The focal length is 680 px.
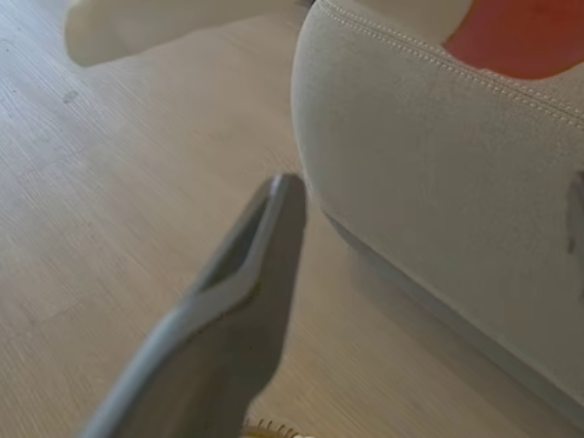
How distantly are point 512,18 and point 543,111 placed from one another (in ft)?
1.05

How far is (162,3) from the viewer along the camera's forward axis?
15.3 centimetres

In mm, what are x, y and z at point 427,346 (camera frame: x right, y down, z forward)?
(141, 134, 730)

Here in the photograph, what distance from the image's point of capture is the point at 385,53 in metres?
0.55

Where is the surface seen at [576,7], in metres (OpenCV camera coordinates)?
(0.062, -0.046, 0.138)

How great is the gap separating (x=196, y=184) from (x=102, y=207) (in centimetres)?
12.2

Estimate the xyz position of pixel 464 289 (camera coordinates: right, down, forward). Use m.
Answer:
(0.144, 0.061, 0.575)

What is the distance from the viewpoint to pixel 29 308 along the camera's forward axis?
872 millimetres

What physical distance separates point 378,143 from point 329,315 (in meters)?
0.26

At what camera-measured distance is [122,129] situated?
45.12 inches

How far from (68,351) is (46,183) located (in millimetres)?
331

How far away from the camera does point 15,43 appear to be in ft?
4.72

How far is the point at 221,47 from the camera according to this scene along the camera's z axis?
4.348 ft

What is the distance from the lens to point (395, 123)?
560mm

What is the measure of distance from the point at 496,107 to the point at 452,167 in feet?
0.23

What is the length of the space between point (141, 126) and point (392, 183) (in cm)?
64.7

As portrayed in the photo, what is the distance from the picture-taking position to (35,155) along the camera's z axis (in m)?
1.12

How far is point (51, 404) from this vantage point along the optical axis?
2.505ft
